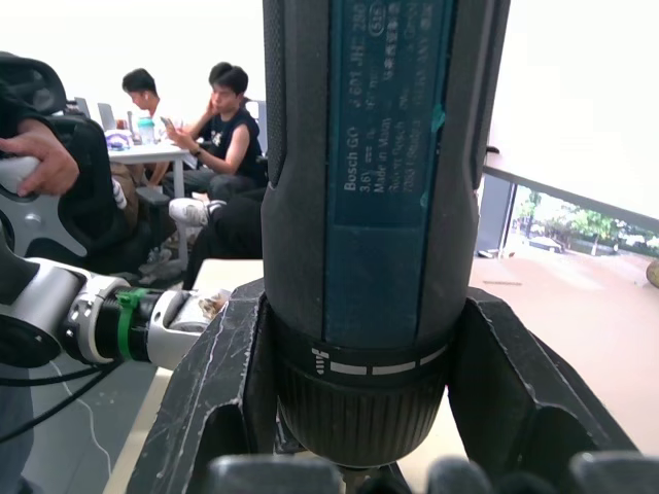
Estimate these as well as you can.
Query: How far is the spot at x=556, y=274 from where the picture was taken?
Result: 0.629 metres
Query: How far from the spot at x=324, y=436 is the spot at x=292, y=402?
Result: 0.010 metres
Query: Measure the spot at x=479, y=121 to the spot at x=296, y=216, straight line.
Result: 0.032 metres
Query: How far apart, point to point, are the spot at x=416, y=351 and the spot at x=400, y=306?
Result: 0.011 metres
Query: Work out how far the spot at x=416, y=351 is from the camera's viewpoint.
Result: 0.071 metres
Query: 0.11 metres: is the spot at x=479, y=121 farther than that from the camera?
Result: No
Query: At what distance from the camera does the spot at x=400, y=306 appear?
Result: 0.066 metres
